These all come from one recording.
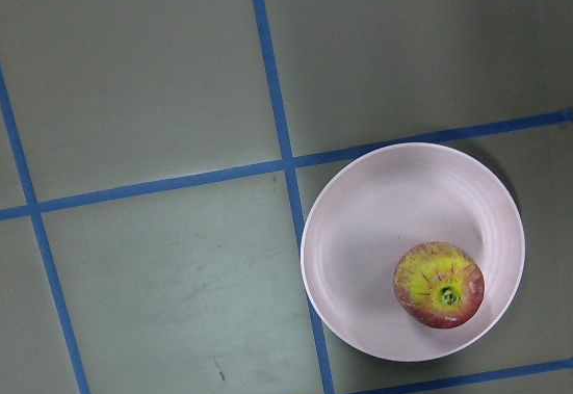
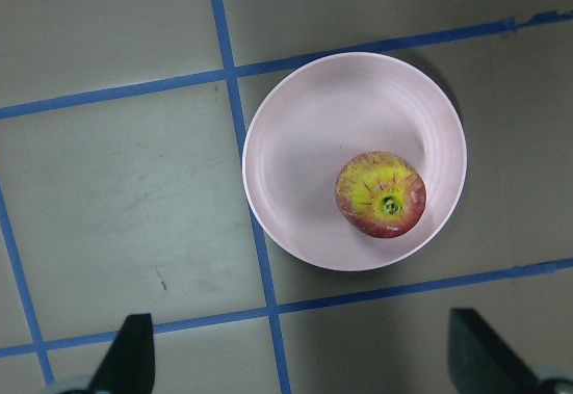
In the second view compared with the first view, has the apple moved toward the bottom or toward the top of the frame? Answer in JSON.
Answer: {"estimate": "toward the top"}
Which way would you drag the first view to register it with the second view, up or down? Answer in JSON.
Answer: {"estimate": "up"}
